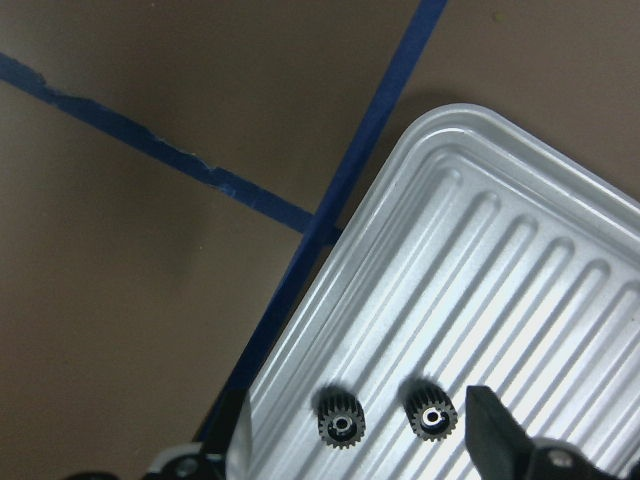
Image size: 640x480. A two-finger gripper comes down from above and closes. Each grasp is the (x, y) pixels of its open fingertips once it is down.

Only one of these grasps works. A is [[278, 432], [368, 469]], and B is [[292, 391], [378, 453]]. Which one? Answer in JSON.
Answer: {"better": "B", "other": "slips"}

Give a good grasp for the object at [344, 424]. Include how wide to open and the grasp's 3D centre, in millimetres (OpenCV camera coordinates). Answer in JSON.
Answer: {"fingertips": [[295, 421], [388, 412]], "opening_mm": 44, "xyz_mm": [9, 83, 218]}

